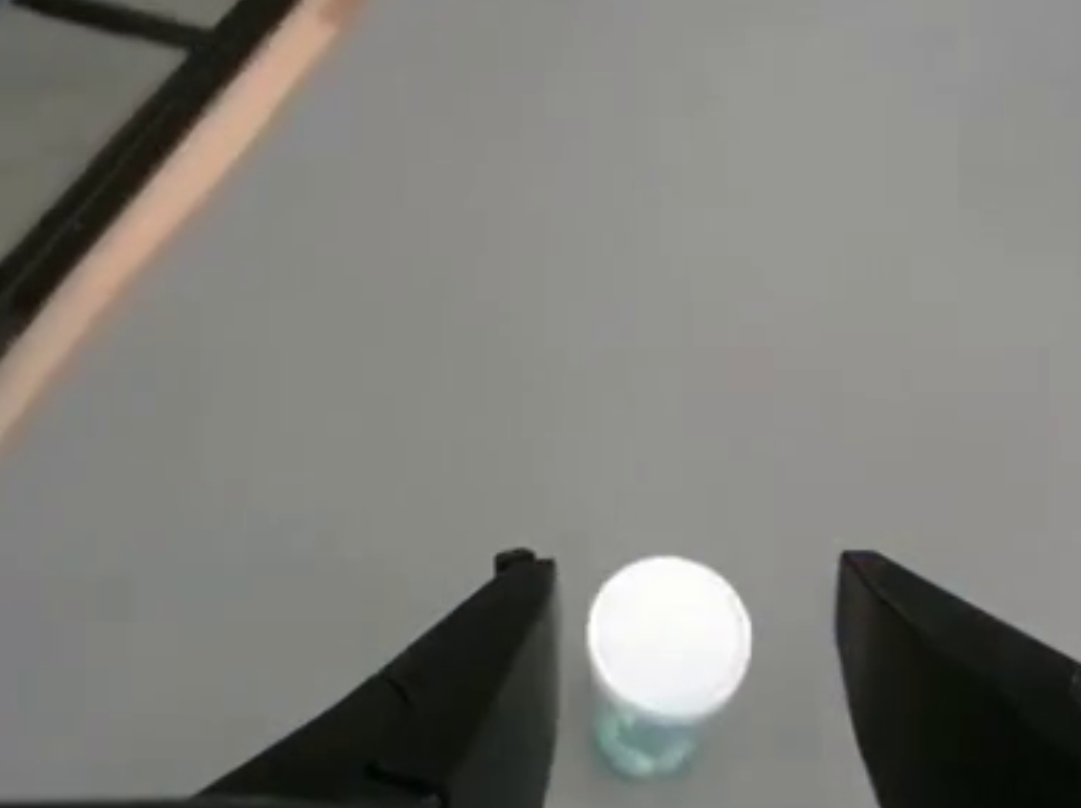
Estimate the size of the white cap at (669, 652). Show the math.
Real span ≈ 3.0 cm
Endpoints: (669, 557), (669, 720)
Apparent span = 720 - 557 = 163 px
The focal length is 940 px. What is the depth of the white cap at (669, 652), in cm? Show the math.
Depth = focal length · real span / apparent span = 940 · 3.0 / 163 = 17.3 cm
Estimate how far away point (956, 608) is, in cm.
9.0
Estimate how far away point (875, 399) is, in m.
0.267
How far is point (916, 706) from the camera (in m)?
0.086
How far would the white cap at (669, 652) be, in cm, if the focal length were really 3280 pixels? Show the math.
Depth = focal length · real span / apparent span = 3280 · 3.0 / 163 = 60.4 cm
